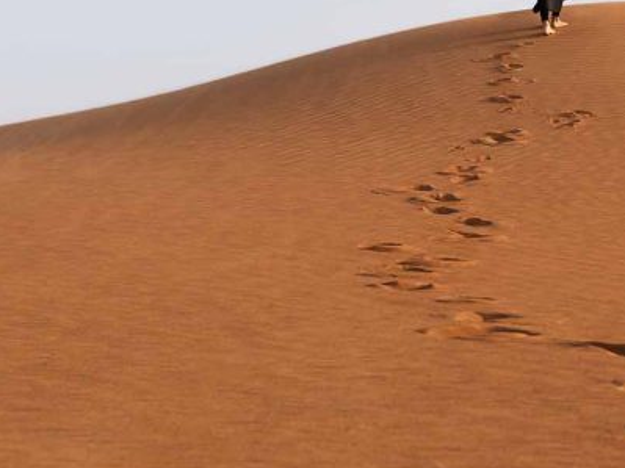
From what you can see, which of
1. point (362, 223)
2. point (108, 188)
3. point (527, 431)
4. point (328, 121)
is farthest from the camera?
point (328, 121)

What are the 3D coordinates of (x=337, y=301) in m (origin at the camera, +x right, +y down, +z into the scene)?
(0.15, 0.39, 8.36)

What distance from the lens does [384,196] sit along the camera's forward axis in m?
12.5

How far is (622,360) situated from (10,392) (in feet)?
9.12

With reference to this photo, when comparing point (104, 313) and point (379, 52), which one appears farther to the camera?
point (379, 52)

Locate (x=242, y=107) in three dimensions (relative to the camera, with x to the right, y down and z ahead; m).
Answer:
(-0.93, -1.70, 19.60)

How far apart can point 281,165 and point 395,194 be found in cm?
259

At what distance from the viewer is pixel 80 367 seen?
6.82 meters

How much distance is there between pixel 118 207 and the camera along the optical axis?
12.6 m

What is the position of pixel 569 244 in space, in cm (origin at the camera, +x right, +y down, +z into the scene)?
(185, 7, 1020)

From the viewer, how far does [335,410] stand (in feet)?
19.1

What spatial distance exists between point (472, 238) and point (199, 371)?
169 inches

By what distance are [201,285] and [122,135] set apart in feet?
35.3

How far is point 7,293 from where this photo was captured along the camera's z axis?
8.86 metres

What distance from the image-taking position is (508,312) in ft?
26.1

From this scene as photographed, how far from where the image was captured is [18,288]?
900 cm

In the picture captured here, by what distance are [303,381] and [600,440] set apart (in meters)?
1.66

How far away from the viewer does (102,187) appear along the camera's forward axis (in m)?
14.1

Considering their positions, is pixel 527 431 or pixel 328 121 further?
pixel 328 121

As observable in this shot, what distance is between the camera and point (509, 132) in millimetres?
15110

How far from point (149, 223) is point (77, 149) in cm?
710

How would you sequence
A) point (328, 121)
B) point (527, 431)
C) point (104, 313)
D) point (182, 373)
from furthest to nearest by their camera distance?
point (328, 121), point (104, 313), point (182, 373), point (527, 431)
